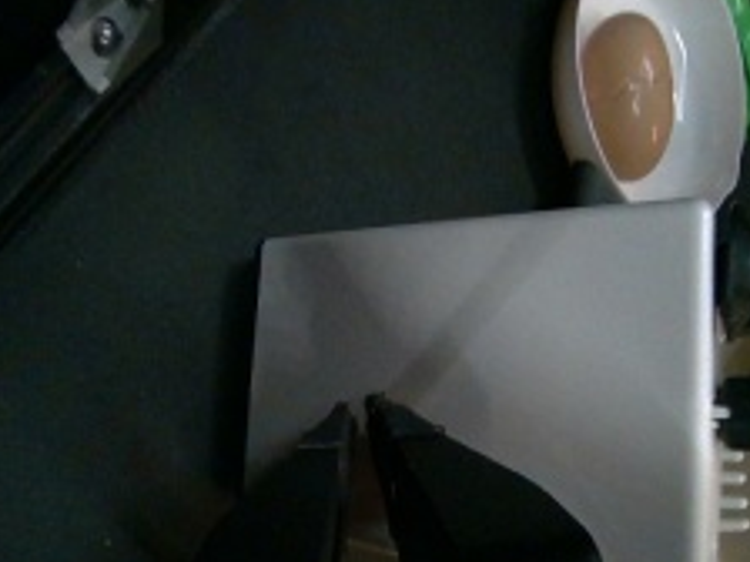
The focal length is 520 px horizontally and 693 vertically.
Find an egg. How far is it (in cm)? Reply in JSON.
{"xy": [627, 71], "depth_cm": 23.0}
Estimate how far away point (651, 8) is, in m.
0.258
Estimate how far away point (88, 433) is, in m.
0.175
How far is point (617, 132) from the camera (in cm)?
23.2
